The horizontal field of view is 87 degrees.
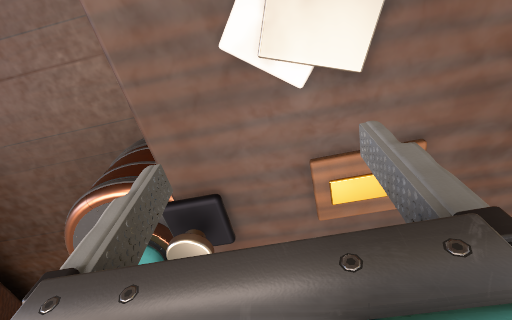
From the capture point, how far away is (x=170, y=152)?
34.7 centimetres

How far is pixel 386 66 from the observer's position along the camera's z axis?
0.948 ft

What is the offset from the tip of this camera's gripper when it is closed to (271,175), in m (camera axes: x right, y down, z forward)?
(0.019, 0.021, 0.208)

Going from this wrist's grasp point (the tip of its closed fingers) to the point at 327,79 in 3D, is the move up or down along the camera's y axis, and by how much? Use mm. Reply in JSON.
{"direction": "up", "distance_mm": 88}

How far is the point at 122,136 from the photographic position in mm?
1180

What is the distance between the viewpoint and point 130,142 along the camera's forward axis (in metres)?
1.194

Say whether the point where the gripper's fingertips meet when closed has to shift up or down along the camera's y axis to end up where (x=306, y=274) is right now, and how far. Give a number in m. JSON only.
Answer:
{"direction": "down", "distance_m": 0.024}

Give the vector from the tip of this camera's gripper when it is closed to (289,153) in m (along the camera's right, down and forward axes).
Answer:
(0.041, -0.008, 0.191)

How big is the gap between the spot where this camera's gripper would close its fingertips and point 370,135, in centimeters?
5.9

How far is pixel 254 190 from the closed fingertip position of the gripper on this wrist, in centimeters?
22.5

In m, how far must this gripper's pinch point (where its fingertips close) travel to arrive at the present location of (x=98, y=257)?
0.088

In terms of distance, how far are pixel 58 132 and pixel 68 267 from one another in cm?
135.3

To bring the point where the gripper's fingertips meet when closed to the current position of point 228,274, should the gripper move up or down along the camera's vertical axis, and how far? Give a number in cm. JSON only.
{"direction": "down", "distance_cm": 2.6}

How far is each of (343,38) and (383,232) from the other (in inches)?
9.84

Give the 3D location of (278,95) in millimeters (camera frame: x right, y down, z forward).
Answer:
(26, -73, 307)

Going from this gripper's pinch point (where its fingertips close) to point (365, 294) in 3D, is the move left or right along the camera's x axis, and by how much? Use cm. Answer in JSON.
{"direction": "right", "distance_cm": 1.8}

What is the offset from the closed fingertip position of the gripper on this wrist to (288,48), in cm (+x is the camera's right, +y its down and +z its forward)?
(3.1, -11.1, 11.6)

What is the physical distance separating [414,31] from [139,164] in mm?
838

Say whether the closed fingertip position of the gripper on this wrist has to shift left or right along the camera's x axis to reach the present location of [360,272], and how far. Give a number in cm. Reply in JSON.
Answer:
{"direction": "right", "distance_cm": 1.9}

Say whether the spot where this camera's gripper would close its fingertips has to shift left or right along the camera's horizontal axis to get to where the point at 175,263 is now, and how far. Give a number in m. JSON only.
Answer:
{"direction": "left", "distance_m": 0.022}
